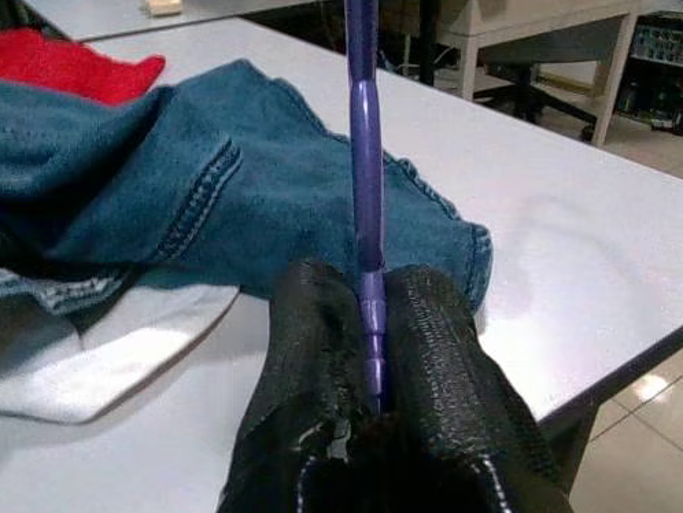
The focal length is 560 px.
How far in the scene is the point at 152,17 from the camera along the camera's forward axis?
0.790 meters

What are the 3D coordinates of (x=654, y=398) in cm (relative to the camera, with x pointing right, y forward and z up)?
(60.2, 108.3, -27.3)

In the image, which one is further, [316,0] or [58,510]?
[316,0]

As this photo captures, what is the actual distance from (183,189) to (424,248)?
9.9 centimetres

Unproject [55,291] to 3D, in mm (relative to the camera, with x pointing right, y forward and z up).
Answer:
(-107, 207, -13)

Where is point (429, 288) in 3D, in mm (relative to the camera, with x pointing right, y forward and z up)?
(13, 85, -5)

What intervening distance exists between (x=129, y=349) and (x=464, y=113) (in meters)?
0.317

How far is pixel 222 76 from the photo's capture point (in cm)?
41.9

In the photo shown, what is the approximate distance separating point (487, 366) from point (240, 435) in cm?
3.1

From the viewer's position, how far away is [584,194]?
0.316m

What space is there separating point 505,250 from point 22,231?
209 millimetres

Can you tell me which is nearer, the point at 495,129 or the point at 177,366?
the point at 177,366

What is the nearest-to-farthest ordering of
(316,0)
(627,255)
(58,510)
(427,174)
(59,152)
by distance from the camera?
(58,510) → (59,152) → (627,255) → (427,174) → (316,0)

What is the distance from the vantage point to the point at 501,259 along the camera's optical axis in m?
0.265

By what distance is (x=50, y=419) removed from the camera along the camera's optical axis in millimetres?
187

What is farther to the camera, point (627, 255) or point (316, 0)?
point (316, 0)

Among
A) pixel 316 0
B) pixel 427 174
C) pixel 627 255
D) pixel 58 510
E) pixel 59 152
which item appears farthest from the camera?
pixel 316 0

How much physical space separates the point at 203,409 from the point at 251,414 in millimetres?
138

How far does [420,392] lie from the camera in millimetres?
65

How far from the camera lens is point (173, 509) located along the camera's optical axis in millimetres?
162

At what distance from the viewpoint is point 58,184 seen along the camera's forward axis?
20.4cm

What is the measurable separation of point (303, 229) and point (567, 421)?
4.78 inches

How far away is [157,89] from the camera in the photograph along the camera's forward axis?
0.773 ft
